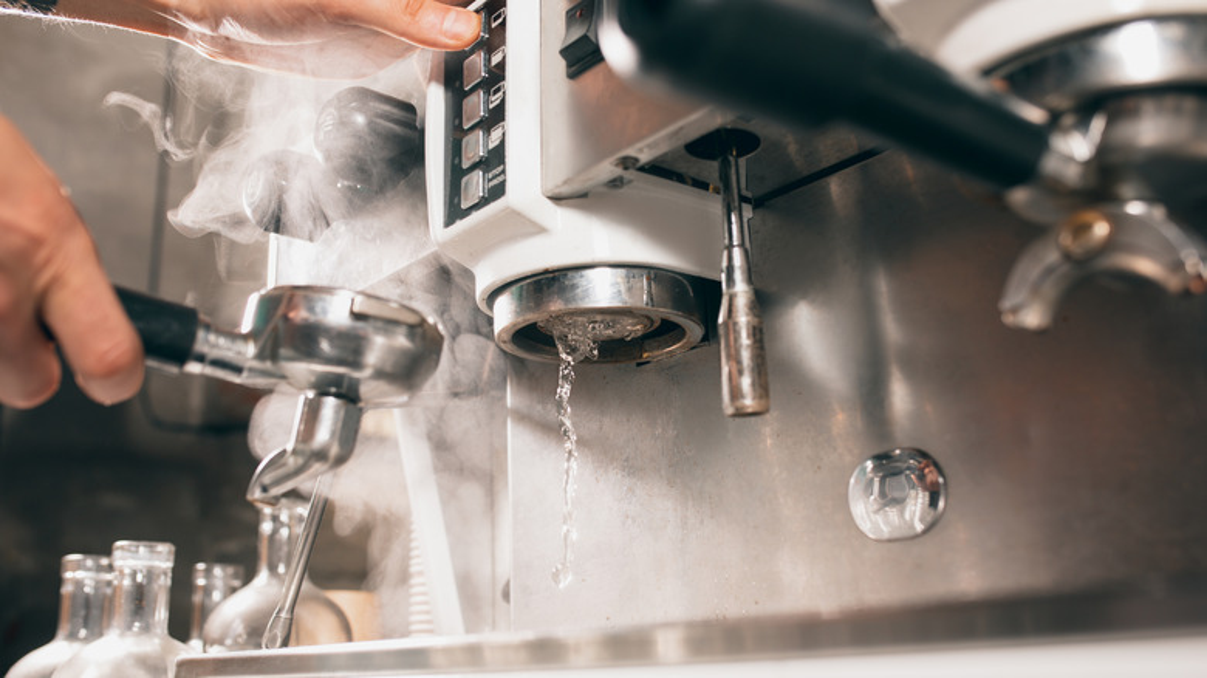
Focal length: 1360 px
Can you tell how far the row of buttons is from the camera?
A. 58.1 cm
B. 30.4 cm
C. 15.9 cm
A
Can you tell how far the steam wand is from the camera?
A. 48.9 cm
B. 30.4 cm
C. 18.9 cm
A
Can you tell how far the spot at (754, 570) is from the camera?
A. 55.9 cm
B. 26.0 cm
A
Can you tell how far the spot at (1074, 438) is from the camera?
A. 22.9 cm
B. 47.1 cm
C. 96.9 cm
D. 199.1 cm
B
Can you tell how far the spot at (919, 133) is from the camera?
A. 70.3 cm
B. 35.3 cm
B
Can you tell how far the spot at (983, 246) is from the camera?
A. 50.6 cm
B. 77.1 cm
A
